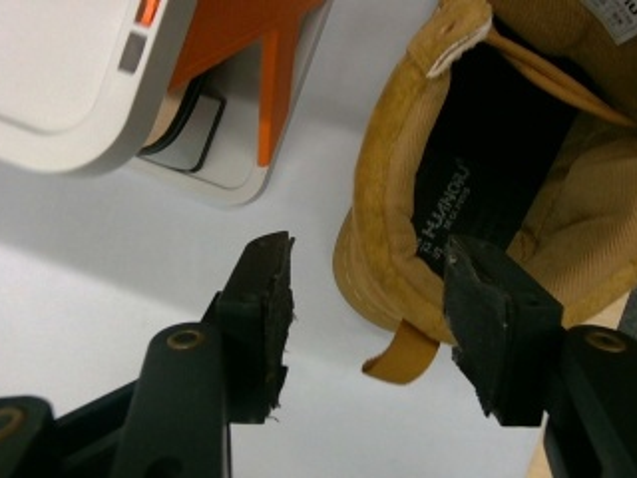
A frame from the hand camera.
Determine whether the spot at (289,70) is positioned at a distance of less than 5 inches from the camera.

no

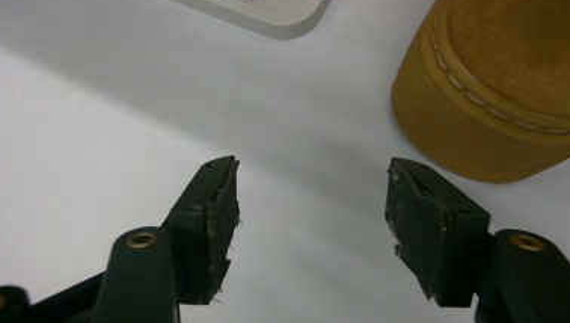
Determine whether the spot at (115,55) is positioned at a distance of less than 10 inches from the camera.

yes

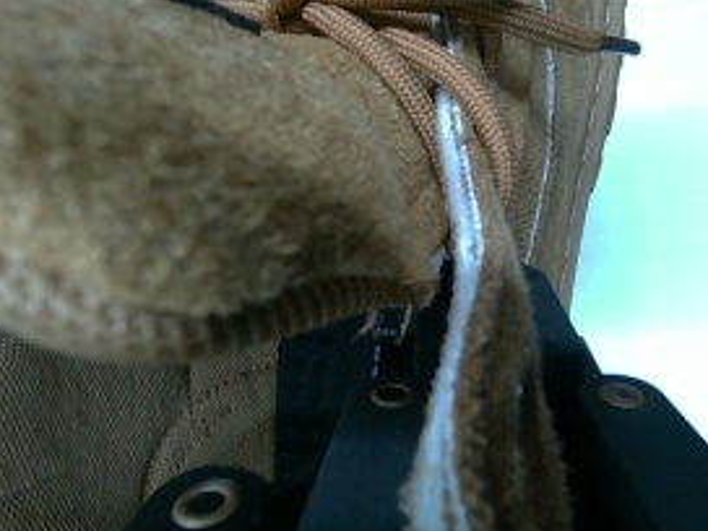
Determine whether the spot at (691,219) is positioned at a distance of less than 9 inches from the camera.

no

